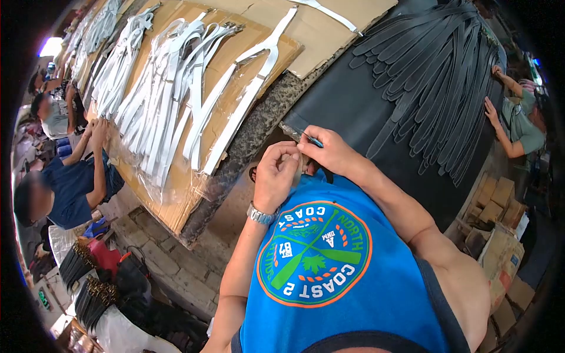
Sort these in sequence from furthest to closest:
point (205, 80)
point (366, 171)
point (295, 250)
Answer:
point (205, 80), point (366, 171), point (295, 250)

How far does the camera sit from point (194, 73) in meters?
0.41

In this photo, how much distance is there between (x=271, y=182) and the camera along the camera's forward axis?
1.033 ft

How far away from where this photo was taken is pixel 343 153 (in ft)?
0.98

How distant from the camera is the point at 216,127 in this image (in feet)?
1.56

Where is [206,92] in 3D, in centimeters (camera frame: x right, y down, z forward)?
(-23.6, -27.5, 45.0)

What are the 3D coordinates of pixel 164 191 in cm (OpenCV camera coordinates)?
(-43.9, 2.4, 55.1)

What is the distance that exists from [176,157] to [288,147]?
1.310ft

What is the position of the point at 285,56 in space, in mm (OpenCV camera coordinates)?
(0, -348, 400)

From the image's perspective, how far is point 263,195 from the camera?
1.039ft

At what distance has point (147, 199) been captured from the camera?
0.56 meters

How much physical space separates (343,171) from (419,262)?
195 millimetres

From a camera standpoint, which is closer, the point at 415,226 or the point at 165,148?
the point at 415,226

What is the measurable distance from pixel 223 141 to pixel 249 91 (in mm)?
157

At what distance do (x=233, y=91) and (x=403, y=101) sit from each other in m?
0.51

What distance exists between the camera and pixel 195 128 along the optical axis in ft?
1.55

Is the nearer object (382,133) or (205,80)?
(205,80)

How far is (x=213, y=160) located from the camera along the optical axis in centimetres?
48.8

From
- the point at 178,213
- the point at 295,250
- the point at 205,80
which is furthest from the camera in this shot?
the point at 178,213

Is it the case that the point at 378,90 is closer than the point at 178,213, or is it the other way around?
the point at 378,90

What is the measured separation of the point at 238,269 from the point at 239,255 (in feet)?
0.09

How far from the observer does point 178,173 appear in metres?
0.53

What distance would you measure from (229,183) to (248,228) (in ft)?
0.89
